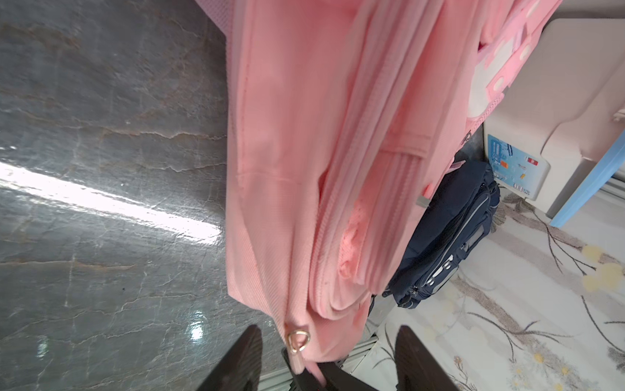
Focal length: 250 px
deeper of point 524,206 and point 86,367 ... point 524,206
depth at point 166,284 ... 8 inches
point 37,302 camera range ... 6 inches
more distant: point 164,316 or point 539,120 ... point 539,120
